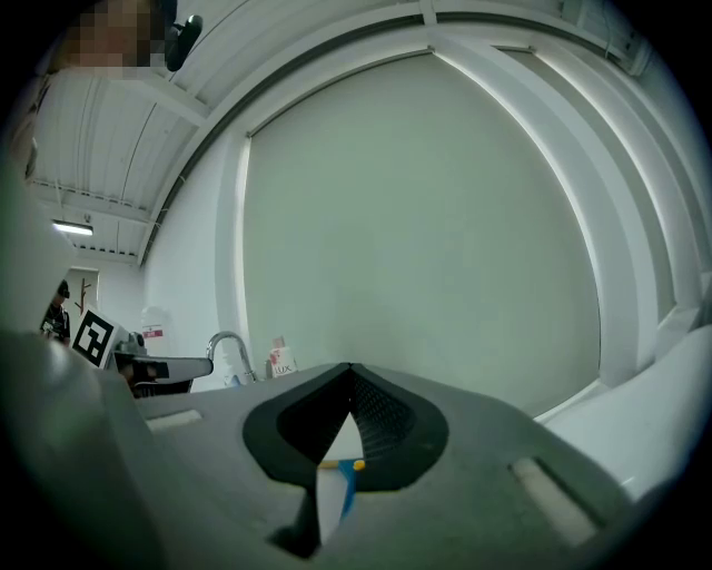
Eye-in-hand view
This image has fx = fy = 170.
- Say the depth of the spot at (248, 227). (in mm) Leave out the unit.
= 814
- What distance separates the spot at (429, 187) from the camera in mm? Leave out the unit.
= 500
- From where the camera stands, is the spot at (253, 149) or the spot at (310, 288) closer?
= spot at (310, 288)
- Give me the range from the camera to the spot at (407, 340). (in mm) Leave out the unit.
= 499
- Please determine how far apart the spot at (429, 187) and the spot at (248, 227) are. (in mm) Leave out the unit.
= 905
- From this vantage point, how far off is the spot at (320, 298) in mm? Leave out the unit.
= 616
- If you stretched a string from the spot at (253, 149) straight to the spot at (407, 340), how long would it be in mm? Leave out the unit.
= 1537
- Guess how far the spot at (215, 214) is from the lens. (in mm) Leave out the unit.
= 702
